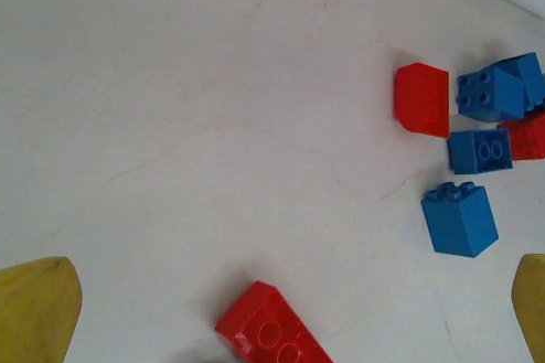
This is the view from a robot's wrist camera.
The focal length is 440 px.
Question: Suppose the loose red brick at (421, 99) is dragged straight away from the longer red brick at (277, 351). Which way does it move in the camera's view, right or left?
Answer: Right.

Question: If the image were spun a whole turn in its own plane, would the loose red brick at (421, 99) lie to the right or left of the longer red brick at (277, 351)?
Answer: Right.

